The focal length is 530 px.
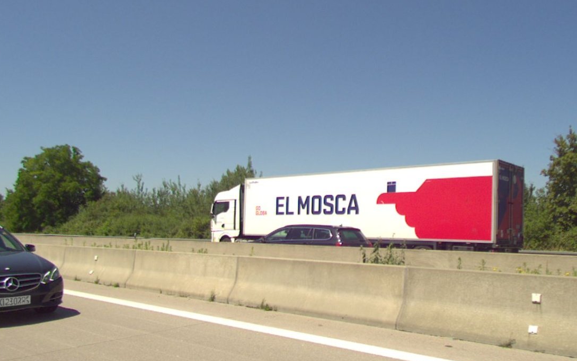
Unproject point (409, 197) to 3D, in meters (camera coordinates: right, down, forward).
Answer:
(4.84, 0.66, 20.91)

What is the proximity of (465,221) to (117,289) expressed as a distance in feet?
42.0

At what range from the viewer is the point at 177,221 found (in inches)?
2245

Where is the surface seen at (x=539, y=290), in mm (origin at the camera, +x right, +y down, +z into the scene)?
(2879, 1218, 5892)

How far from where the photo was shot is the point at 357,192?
2276cm

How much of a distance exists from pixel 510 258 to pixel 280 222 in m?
17.9

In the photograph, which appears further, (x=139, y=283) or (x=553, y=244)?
(x=553, y=244)

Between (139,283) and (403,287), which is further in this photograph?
(139,283)

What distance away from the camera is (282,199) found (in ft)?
84.7

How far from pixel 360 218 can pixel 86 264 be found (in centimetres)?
1228

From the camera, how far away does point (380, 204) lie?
21.9m

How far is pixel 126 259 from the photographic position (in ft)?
39.7

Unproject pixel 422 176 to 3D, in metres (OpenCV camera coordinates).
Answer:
(5.26, -0.14, 20.63)

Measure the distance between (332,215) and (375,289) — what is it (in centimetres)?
1613

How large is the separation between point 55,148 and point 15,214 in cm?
1140

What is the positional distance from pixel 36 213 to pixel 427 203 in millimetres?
68348

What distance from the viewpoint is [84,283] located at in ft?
42.6

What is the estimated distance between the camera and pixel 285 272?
8654mm

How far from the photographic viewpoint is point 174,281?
10.6 m

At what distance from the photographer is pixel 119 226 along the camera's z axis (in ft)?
193

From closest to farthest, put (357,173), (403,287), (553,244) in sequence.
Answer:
(403,287) < (553,244) < (357,173)

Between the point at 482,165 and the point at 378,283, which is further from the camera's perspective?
the point at 482,165

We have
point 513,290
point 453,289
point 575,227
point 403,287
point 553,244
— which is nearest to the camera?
point 513,290
